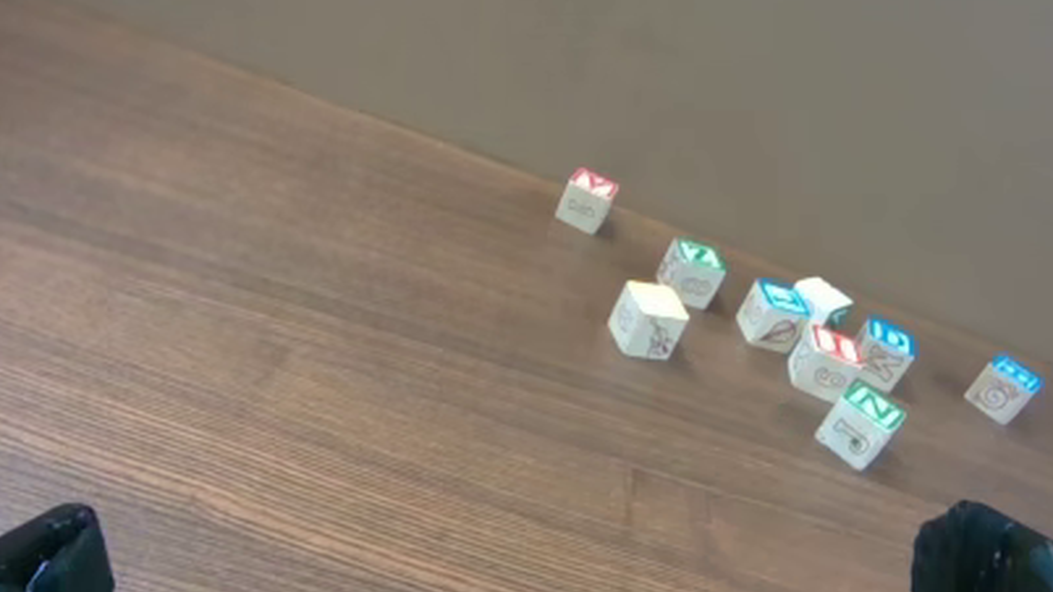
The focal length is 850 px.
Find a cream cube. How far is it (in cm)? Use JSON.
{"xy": [868, 417], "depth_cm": 44.3}
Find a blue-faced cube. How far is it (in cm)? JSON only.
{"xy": [774, 313], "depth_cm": 51.4}
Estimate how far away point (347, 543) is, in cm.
29.8
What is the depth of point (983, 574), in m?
0.086
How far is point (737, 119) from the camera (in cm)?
60.2
